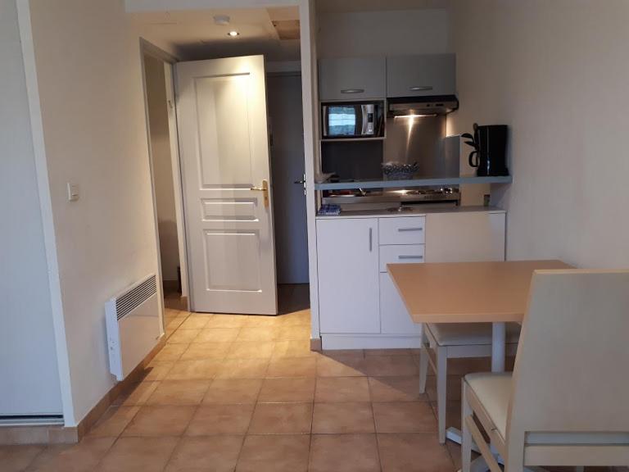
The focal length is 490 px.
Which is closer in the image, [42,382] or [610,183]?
[610,183]

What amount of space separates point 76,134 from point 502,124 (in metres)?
2.31

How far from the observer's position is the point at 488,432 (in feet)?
4.80

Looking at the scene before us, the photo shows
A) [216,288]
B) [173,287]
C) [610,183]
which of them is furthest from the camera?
[173,287]

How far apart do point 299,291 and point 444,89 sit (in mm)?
2234

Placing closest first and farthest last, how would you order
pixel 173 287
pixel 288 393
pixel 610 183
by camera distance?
pixel 610 183, pixel 288 393, pixel 173 287

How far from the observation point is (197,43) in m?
3.72

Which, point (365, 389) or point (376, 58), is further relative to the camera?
point (376, 58)

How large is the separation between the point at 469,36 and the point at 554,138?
1779 mm

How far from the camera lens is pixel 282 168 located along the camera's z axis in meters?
4.77

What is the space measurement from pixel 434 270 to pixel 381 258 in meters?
0.87

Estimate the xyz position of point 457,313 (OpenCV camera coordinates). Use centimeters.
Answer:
(44, 24, 153)

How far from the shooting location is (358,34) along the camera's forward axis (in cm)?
446

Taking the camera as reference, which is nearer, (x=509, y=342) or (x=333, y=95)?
(x=509, y=342)

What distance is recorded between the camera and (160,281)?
332cm

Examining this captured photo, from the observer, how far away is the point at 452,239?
289cm

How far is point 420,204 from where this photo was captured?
4.24 meters

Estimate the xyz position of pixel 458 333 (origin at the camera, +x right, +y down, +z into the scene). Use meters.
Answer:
(0.60, 0.41, 2.03)

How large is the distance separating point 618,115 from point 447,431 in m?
1.40

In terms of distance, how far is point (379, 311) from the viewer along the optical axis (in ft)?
9.90

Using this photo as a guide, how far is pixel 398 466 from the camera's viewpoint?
1929 millimetres

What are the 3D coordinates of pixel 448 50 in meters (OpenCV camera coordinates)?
(1.19, -1.65, 4.36)

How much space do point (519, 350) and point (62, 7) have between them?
7.48 ft
